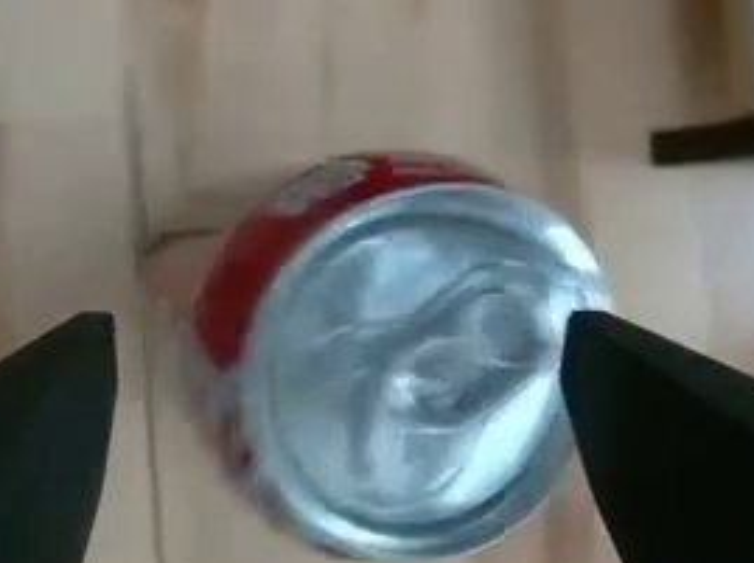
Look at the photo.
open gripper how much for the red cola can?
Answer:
6 cm.
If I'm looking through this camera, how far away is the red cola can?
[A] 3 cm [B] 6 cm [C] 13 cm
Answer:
C
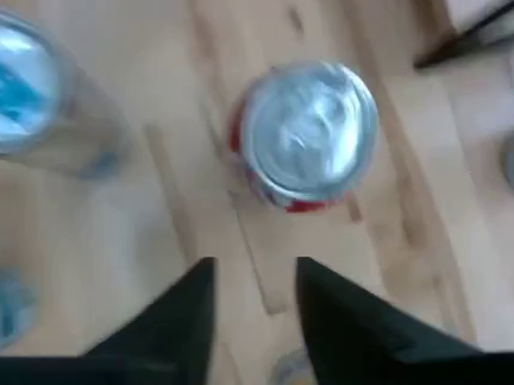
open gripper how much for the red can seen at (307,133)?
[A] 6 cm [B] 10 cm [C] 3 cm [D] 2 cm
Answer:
A
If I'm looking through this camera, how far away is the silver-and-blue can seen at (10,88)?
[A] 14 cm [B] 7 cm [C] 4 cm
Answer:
A
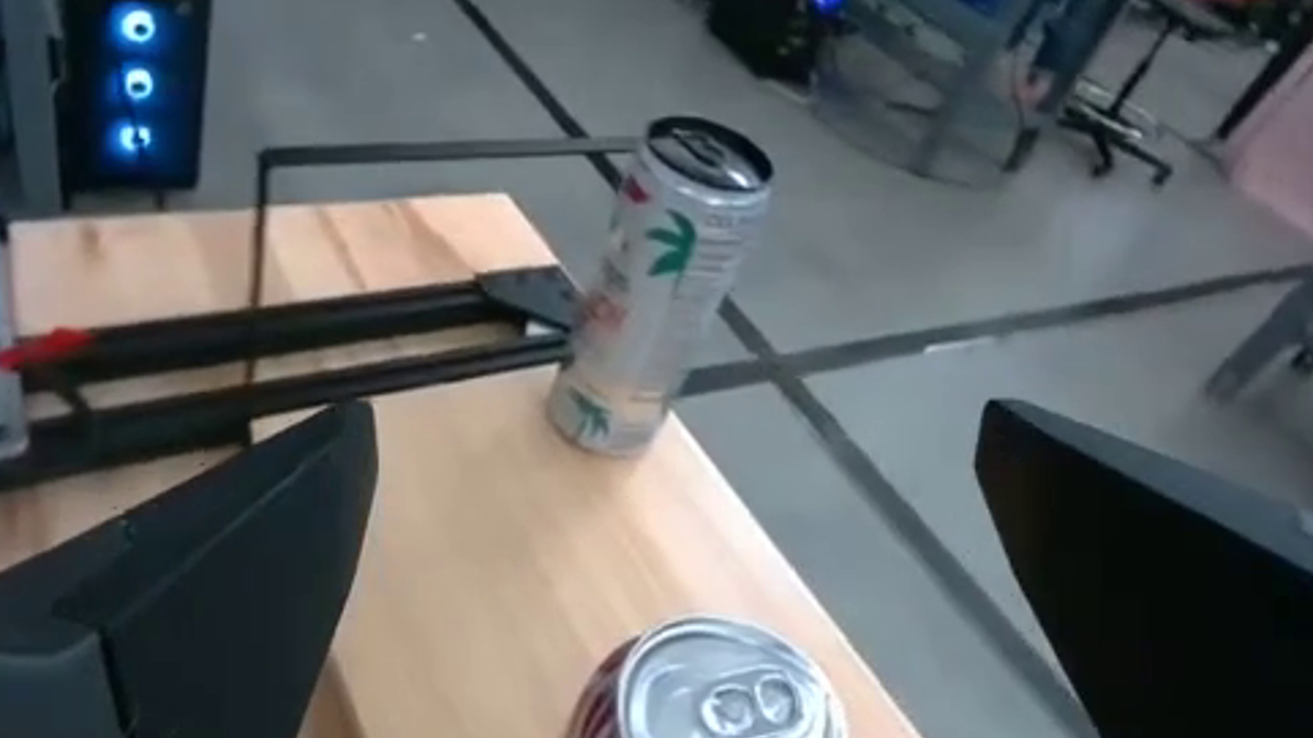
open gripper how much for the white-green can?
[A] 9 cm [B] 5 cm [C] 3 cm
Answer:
B
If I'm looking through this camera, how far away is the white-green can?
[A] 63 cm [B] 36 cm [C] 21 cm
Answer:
B
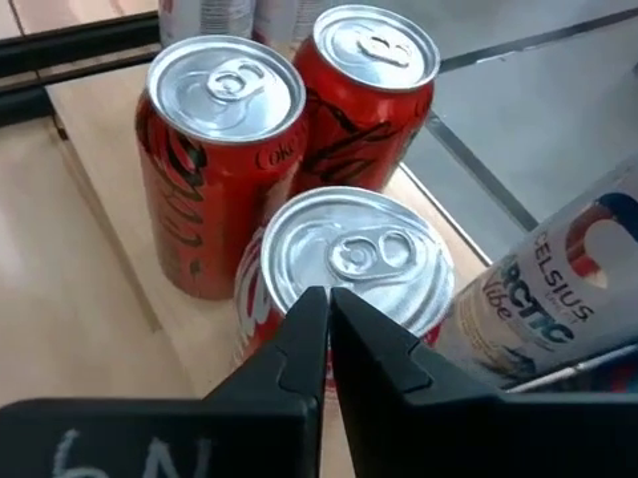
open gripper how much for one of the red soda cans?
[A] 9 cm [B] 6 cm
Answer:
B
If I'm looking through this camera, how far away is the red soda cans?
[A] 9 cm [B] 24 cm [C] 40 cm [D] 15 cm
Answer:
D
